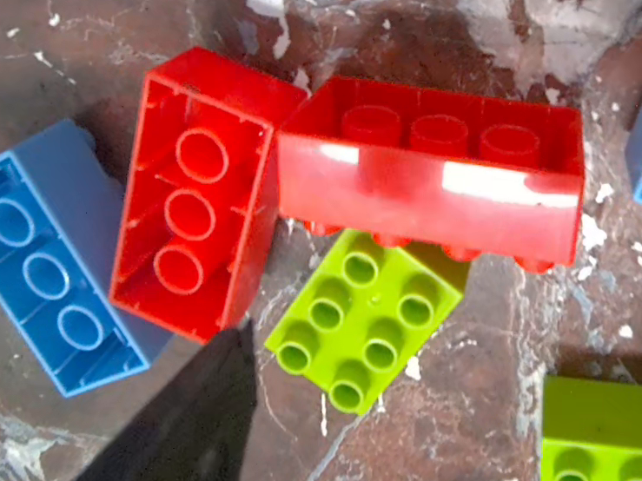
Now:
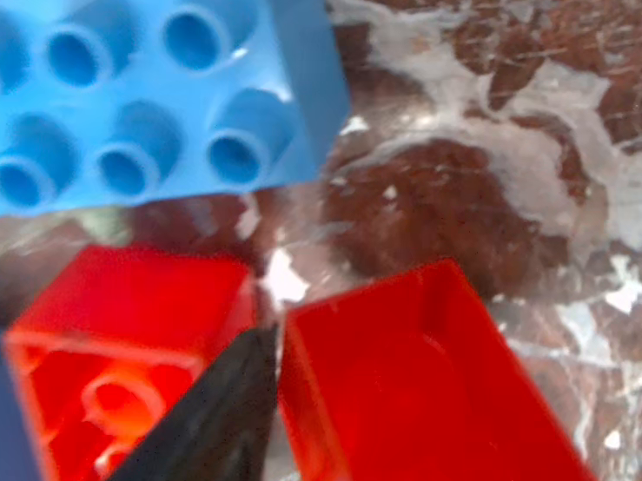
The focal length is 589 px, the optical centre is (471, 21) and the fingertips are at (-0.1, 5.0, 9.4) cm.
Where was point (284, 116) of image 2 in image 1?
out of view
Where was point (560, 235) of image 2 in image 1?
[508, 68]
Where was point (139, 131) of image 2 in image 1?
out of view
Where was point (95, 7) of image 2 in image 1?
out of view
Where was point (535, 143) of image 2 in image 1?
out of view
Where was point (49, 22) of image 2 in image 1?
out of view
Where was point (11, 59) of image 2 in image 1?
out of view
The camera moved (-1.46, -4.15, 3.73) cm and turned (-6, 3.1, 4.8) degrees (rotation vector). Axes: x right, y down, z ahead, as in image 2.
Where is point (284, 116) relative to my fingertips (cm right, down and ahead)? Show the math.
In image 1: out of view, so can't triangulate
Depth: about 7.9 cm
Right of the camera = (x - centre x) * depth / focal length = (284 - 471) * 7.9 / 589 = -2.5 cm
Down from the camera = (y - centre y) * depth / focal length = (116 - 21) * 7.9 / 589 = 1.3 cm
Offset = (right, down, depth) - fingertips = (-2.5, 1.3, 7.9) - (-0.1, 5.0, 9.4) = (-2.4, -3.7, -1.5) cm
If I closed now, would that point be between the fingertips? no
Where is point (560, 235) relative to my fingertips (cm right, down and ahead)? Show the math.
In image 1: (508, 68)
Lens distortion: small
With the camera's turn undone = (508, 68) rotated by (6, -3.1, -4.8) degrees = (477, 4)
Shift in y = 4 - 235 = -231 px
Pixels from centre = 4 - 21 = -17 px
Depth = (focal length * move down - pixels from centre * move ahead) / shift = (589 * (-4.15) - (-17) * 3.73) / (-231) = (-2444.35 - (-63.41)) / (-231) = -2380.94 / (-231) = 10.3 cm
Right of the camera: about 1.6 cm
Down from the camera: about 3.5 cm
Offset = (right, down, depth) - fingertips = (1.6, 3.5, 10.3) - (-0.1, 5.0, 9.4) = (1.7, -1.5, 0.9) cm
If I closed now, would that point be between the fingertips? maybe
